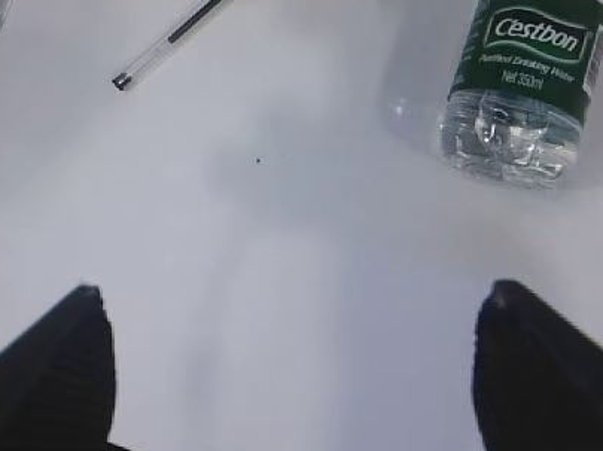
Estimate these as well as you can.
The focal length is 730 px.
Distance of point x=560, y=75 from the lens? Don't use digits.
Thirty-one centimetres
Measure point x=255, y=125 to point x=216, y=75, straight line. Don't use digits.
Four centimetres
How far off is point x=255, y=125 from whoever took this picture? Don't use digits.
Thirty-nine centimetres
How far from point x=209, y=413 is point x=560, y=75? Don't use digits.
Twenty-three centimetres
How far off is point x=209, y=413 from whoever took this picture? Don't use digits.
Thirty-eight centimetres
